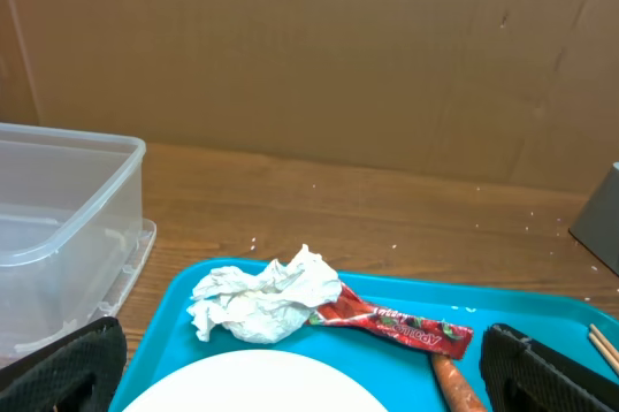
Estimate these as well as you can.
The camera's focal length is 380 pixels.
Q1. How would you describe where the plate at 270,383 is, relative to the fingers, on all three gripper axes? Use a full sentence.
A1. Expressed in the hand's own frame, the displacement to the plate at 270,383 is 2.2 cm to the left, 14.2 cm down and 9.8 cm forward.

